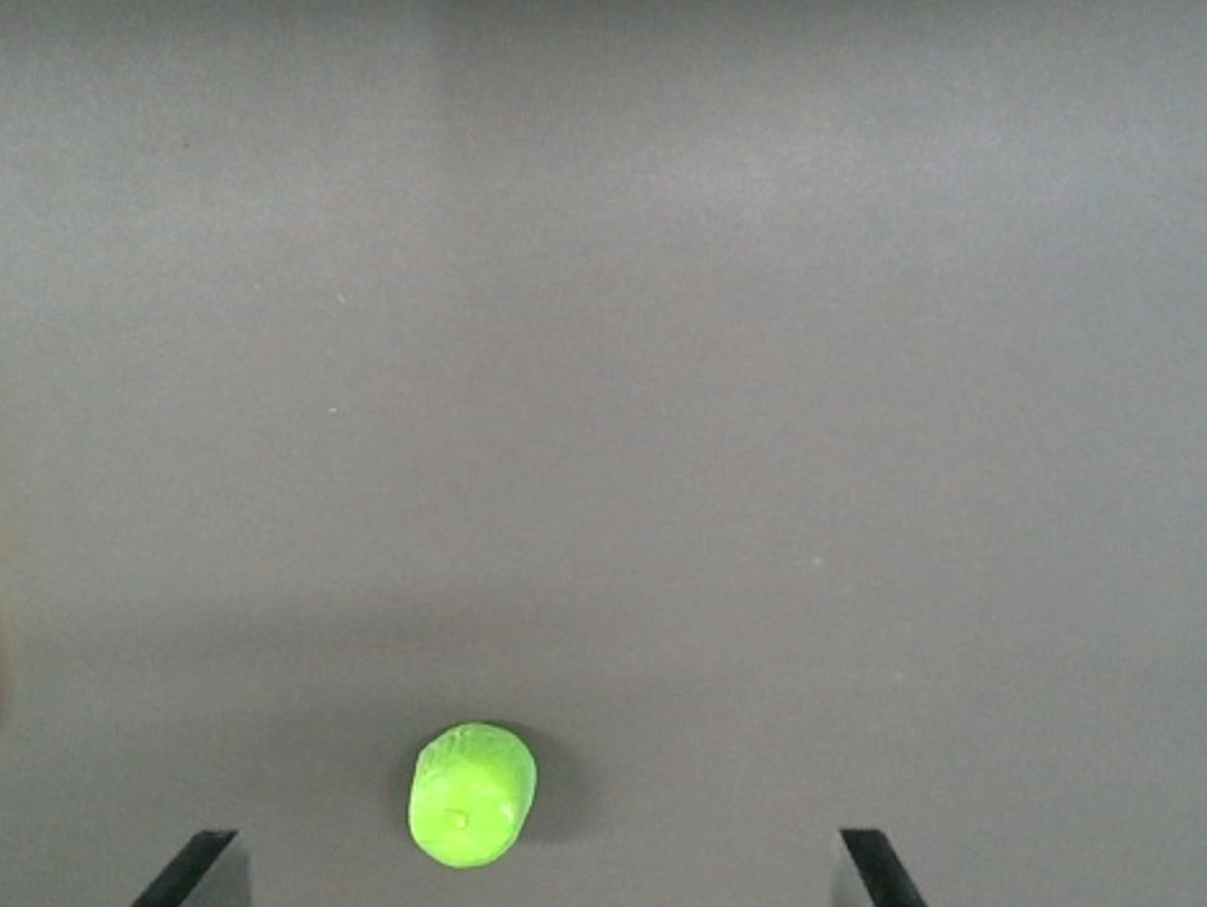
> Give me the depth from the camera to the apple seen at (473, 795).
About 547 mm.
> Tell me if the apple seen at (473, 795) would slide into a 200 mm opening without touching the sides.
yes
